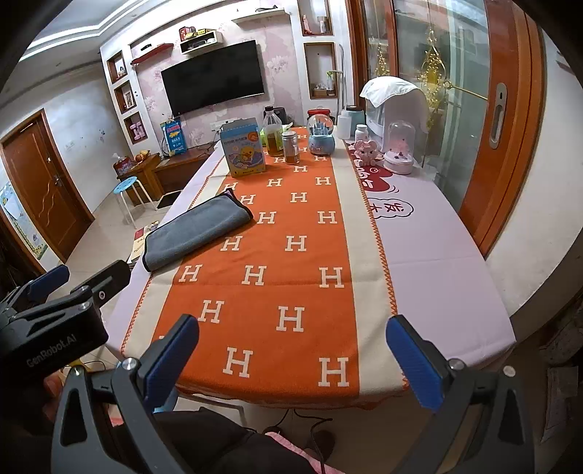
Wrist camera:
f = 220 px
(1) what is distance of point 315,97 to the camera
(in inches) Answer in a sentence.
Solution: The z-distance from the camera to point 315,97 is 72.8in.
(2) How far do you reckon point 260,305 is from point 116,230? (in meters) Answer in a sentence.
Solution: The estimated distance from point 116,230 to point 260,305 is 2.826m.
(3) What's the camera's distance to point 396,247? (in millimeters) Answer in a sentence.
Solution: Point 396,247 appears at a camera distance of 434mm.
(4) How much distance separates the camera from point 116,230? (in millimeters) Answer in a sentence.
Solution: Along the camera's viewing axis, point 116,230 is 2177mm out.
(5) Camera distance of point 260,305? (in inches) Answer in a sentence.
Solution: Looking through the camera, point 260,305 is about 15.1in away.
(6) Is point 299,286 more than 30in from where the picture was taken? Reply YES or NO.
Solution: NO
